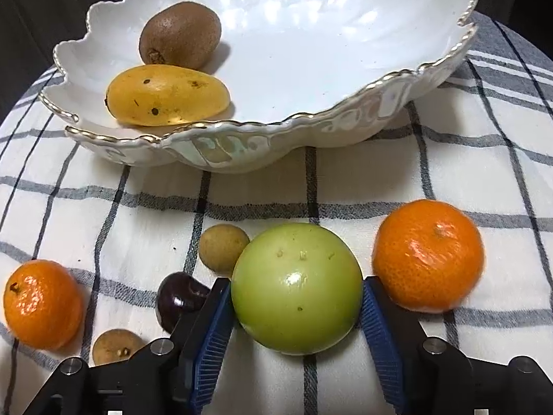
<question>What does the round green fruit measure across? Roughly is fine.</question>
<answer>Approximately 4cm</answer>
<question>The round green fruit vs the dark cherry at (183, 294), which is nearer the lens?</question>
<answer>The round green fruit</answer>
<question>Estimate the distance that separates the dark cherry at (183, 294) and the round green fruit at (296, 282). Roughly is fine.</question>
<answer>Approximately 5cm</answer>
